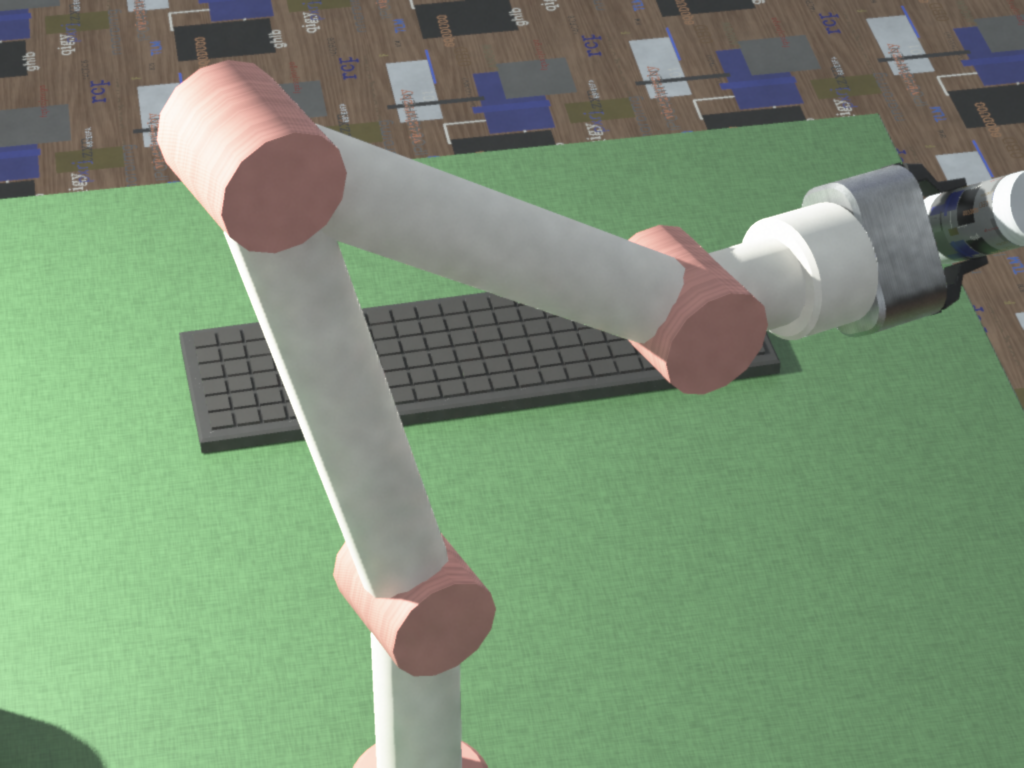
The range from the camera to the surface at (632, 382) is 202 centimeters.
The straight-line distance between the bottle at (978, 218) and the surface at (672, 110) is 229 centimeters.
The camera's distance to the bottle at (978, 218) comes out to 162 centimeters.
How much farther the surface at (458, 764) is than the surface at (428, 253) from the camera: 27 centimeters.
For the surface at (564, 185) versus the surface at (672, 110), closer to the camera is the surface at (564, 185).
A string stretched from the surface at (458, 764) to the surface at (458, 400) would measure 40 centimeters.
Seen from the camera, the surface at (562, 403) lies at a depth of 202 centimeters.
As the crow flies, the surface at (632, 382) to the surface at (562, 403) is 5 centimeters.
